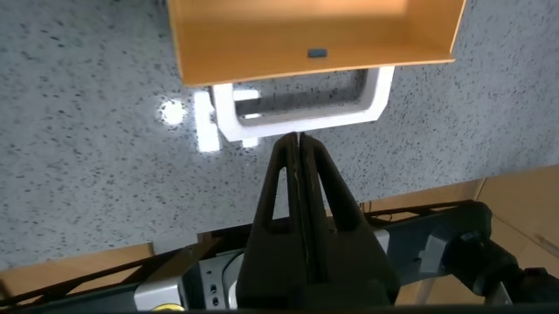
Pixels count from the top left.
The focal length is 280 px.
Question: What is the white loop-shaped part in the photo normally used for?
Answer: It is normally used as a handle for pulling or holding something.

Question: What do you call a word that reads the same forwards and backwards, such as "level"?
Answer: A word that reads the same in both directions is called a palindrome.

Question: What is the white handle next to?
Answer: The open orange box or drawer

Question: does the handle at (300, 113) exceed 13 in in distance from the camera
Answer: no

Question: Estimate the real-world distance between the surface at (391, 85) and the handle at (300, 113). (in inches) Reply in plain English.
Answer: Straight line: 4.2 in.

Question: Can you tell how far the surface at (101, 243) is from the camera, in inches? Reply in plain English.
Answer: I'd say 10.5 in.

Question: Of the surface at (391, 85) and the surface at (538, 160), which has the smaller depth? Reply in plain English.
Answer: It looks like the surface at (391, 85) is nearer.

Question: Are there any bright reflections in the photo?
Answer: Yes, light is reflecting off the shiny speckled surface in bright white patches.

